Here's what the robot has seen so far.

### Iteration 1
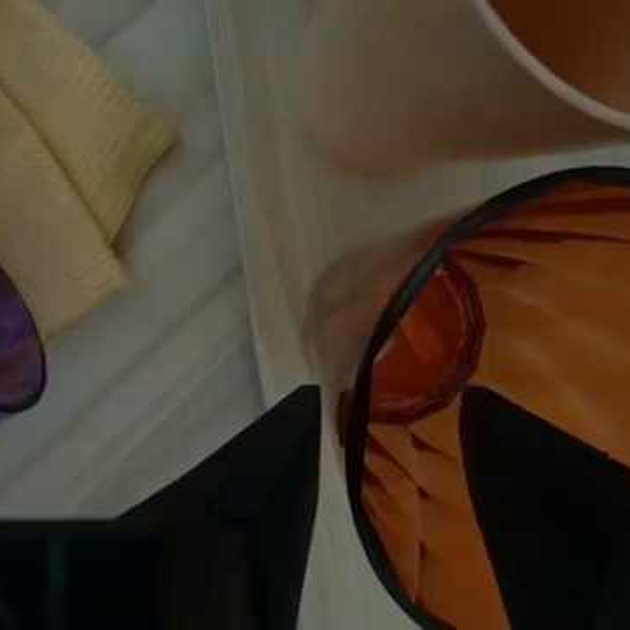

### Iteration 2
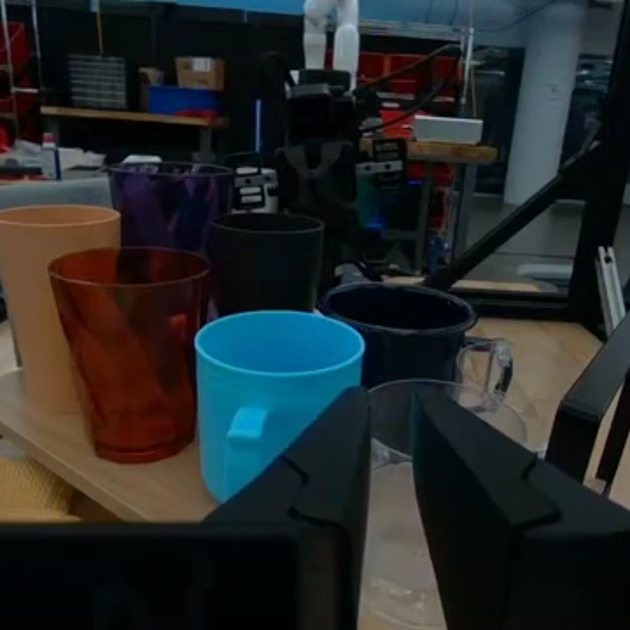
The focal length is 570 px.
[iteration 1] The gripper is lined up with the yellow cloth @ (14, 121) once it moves 0.13 m left and 0.05 m up.
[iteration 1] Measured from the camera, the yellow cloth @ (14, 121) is 0.20 m away.
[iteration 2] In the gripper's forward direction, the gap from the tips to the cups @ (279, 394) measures 0.13 m.
